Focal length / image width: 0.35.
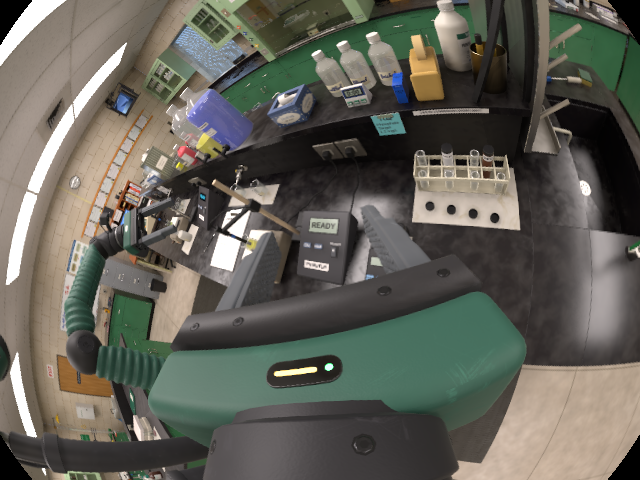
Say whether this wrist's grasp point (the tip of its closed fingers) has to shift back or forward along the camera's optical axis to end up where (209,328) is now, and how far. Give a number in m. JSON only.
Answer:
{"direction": "back", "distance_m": 0.114}

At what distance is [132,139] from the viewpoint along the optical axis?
3113mm

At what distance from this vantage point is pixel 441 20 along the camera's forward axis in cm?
29.4

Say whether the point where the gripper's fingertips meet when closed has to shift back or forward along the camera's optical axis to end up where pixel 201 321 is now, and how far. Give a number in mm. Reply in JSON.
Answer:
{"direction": "back", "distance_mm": 109}

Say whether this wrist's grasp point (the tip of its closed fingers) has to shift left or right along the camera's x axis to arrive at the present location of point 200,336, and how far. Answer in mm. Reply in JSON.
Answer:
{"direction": "left", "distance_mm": 43}

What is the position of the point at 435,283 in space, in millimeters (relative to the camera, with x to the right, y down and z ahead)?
(35, 13, 62)

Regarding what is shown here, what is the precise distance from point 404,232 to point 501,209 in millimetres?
578

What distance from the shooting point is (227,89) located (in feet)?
8.817

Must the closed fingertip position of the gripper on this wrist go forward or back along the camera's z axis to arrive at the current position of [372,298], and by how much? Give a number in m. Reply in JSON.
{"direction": "back", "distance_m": 0.120}

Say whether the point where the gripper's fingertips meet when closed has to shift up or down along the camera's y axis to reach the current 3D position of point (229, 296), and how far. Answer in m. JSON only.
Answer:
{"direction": "down", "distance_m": 0.036}

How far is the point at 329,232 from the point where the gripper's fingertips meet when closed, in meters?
0.491

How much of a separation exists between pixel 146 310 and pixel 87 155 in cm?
323.3

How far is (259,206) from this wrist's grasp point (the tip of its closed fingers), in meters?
0.467

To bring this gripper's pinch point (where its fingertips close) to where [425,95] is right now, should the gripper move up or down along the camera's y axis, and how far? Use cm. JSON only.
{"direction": "up", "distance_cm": 33.5}

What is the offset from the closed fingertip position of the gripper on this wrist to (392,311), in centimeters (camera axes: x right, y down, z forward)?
(2.1, 2.6, -12.7)

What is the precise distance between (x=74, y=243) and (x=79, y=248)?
0.476ft

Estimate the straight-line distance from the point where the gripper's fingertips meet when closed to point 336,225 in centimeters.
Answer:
48.2

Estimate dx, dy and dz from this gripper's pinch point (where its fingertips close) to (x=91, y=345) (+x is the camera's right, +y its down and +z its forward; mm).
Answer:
(-428, 204, 46)

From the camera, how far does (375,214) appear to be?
154 millimetres

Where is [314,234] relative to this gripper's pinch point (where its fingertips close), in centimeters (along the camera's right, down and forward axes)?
(-1.7, -1.1, 52.1)
